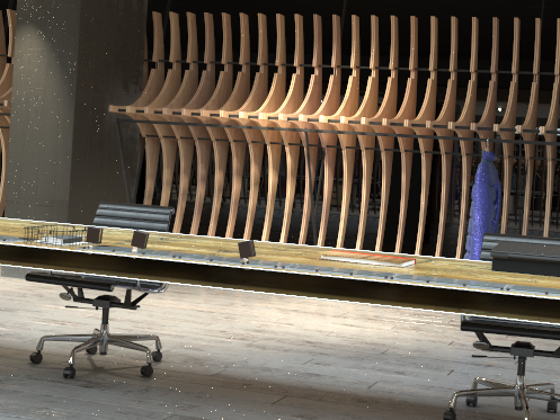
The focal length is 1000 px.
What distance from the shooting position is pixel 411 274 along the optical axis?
374cm

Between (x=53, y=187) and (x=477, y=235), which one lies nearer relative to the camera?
(x=477, y=235)

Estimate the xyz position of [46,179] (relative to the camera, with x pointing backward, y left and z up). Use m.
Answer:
(-8.68, 1.98, 0.26)

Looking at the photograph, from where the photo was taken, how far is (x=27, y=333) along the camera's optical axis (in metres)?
6.22

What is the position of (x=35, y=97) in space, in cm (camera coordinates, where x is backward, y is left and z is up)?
(-870, 208, 97)

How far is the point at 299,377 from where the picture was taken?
5351 millimetres

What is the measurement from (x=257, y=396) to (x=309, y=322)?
2.37m

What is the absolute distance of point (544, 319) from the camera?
333 centimetres

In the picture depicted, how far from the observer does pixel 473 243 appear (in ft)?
25.0

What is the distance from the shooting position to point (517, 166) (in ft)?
49.8

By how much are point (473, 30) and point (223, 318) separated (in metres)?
3.41

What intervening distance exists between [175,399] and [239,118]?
4.56m

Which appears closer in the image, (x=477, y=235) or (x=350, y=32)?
(x=477, y=235)

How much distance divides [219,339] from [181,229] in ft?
31.9

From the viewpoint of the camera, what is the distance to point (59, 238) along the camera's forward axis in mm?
4081

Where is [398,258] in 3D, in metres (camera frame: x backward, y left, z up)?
(-4.13, -0.49, -0.20)

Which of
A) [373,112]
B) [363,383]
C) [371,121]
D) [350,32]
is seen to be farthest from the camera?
[350,32]

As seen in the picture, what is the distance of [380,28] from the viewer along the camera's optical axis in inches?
490

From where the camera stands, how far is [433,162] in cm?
1567

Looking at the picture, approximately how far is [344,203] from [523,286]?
5.60 meters

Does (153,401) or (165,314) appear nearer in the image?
(153,401)

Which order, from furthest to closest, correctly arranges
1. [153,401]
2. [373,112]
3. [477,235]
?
[373,112]
[477,235]
[153,401]

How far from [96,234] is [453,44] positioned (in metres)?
5.43
